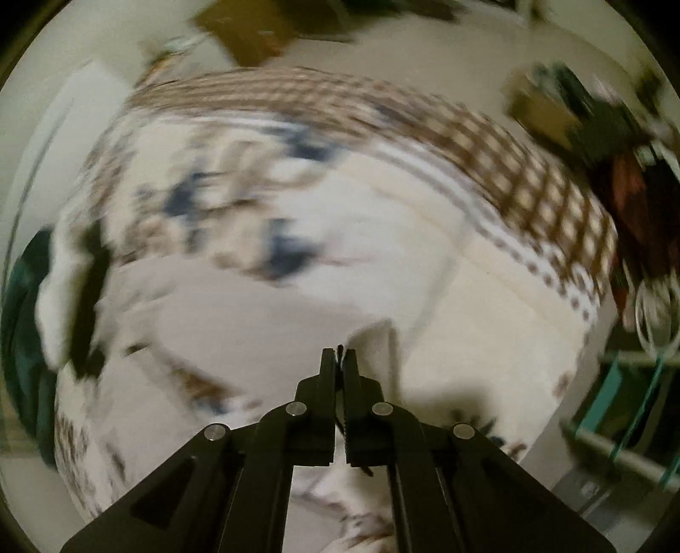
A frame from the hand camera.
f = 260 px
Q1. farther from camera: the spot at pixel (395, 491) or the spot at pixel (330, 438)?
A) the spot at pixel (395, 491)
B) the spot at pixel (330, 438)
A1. B

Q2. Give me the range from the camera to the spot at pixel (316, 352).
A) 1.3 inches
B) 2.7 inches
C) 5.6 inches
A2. C

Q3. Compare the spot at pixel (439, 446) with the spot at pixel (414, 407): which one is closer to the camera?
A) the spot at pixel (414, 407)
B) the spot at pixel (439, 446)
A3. B

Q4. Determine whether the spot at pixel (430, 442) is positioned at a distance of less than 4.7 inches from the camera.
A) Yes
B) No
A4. A

